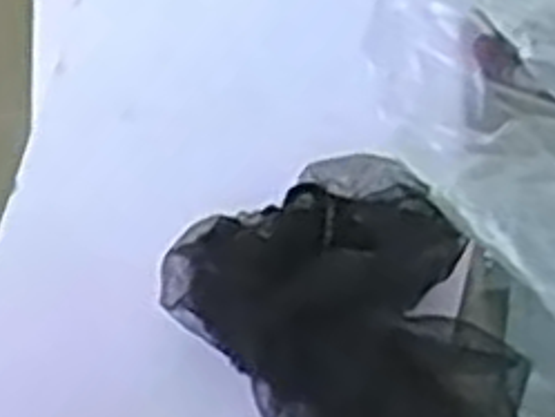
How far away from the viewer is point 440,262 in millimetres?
582

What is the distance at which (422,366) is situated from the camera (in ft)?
1.766

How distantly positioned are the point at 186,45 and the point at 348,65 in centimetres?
11.5

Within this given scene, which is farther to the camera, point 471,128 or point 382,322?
point 471,128

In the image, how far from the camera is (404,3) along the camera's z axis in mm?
645

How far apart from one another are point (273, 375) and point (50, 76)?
0.894 feet

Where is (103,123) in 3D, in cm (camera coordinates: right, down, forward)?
(-9.3, -4.5, 70.9)

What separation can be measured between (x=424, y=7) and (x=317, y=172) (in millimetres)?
94

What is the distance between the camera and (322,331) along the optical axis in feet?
1.796

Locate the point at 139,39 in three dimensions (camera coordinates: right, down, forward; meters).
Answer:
(-0.077, -0.095, 0.746)

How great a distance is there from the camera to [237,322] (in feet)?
1.799

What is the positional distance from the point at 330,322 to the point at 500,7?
0.539ft

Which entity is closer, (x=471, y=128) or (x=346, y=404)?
(x=346, y=404)

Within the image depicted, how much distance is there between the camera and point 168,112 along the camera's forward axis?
0.697 meters

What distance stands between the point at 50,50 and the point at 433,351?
1.037ft

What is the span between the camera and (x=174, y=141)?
67.8 centimetres

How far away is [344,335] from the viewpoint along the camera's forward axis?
548 millimetres

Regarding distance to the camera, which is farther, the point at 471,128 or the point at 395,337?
the point at 471,128

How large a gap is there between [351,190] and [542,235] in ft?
0.315

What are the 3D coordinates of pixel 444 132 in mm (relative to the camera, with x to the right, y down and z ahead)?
(75, -34, 610)

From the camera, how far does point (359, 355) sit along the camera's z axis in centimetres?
54.1
